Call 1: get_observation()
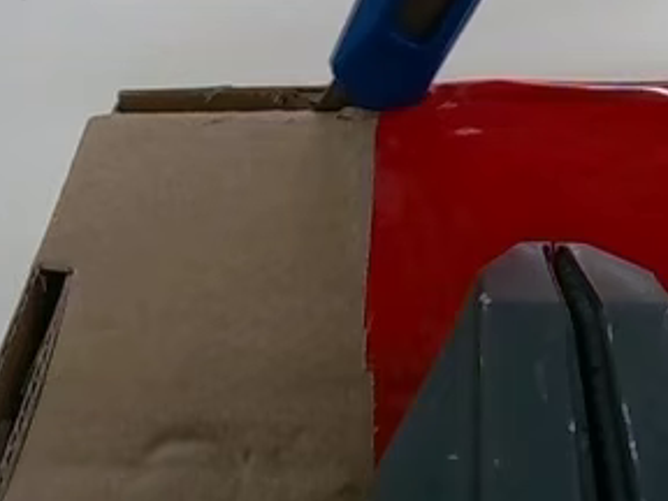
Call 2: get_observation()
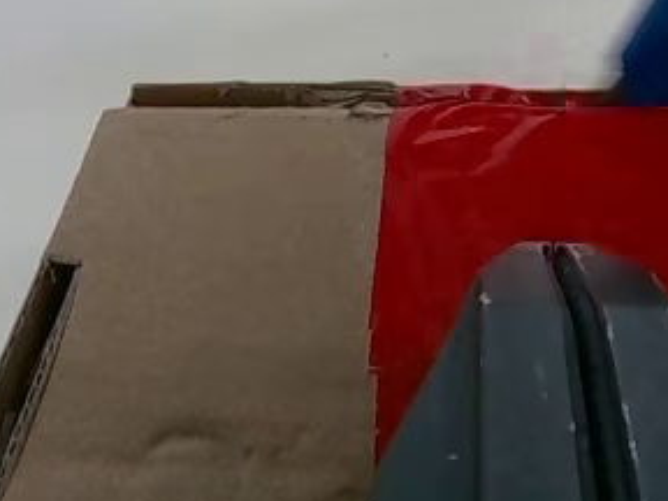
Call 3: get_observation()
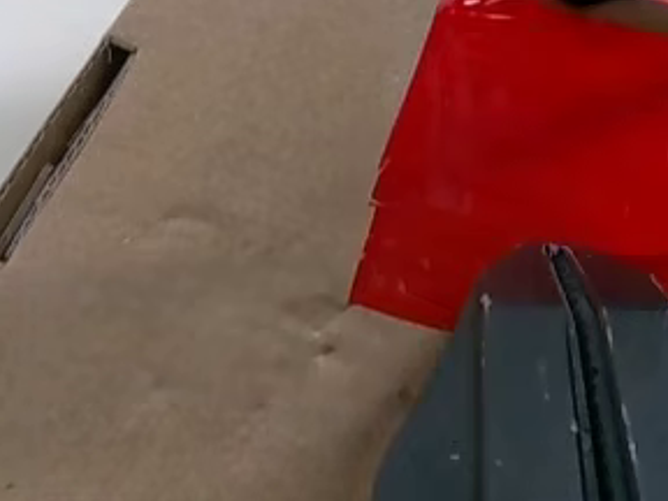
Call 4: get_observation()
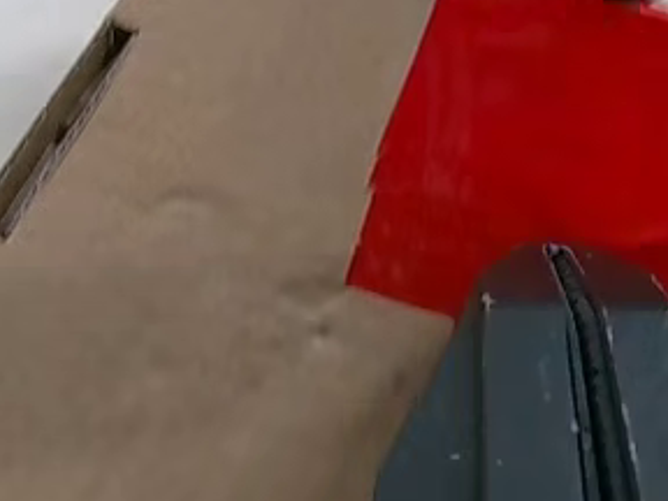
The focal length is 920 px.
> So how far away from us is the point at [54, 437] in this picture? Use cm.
9.6cm
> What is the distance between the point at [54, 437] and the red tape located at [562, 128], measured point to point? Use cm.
6.7cm
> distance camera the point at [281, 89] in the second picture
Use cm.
13.3cm
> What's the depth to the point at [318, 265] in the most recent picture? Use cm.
10.4cm
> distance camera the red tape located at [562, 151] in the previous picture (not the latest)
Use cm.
11.0cm
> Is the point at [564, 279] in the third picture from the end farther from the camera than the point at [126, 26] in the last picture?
no
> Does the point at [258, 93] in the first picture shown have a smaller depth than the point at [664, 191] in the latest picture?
no
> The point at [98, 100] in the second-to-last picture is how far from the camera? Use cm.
12.1cm
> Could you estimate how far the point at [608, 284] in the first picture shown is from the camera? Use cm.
8.1cm
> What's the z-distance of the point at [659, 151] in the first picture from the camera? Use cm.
11.5cm
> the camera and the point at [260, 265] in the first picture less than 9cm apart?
no
